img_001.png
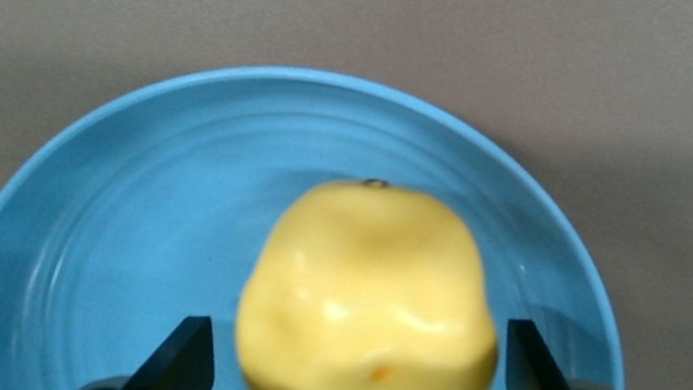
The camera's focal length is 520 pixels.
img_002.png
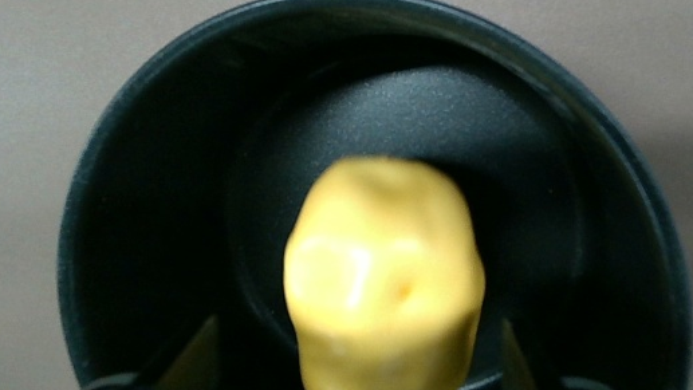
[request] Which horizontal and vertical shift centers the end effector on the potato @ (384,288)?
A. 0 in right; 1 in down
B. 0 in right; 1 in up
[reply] B
